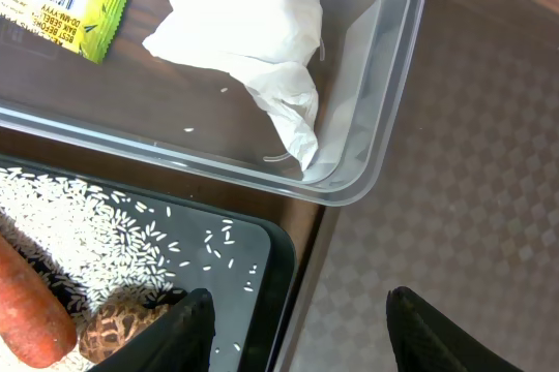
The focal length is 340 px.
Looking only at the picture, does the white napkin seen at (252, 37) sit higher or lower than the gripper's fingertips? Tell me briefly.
The white napkin seen at (252, 37) is higher in the picture.
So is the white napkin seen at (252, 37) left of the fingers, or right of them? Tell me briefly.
Left for the white napkin seen at (252, 37).
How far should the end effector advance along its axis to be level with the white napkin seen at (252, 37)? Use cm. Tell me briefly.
Roughly 15.3 centimeters ahead of the tips.
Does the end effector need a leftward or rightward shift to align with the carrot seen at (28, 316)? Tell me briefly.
Going by the photo, left.
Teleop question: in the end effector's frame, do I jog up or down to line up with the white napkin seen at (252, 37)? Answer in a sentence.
Move the gripper up.
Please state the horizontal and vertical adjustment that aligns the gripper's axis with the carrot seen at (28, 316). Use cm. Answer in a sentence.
Move the gripper 14.5 centimeters left and 6.8 centimeters down.
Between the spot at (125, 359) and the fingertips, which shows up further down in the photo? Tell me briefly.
The spot at (125, 359) is further down in the photo.
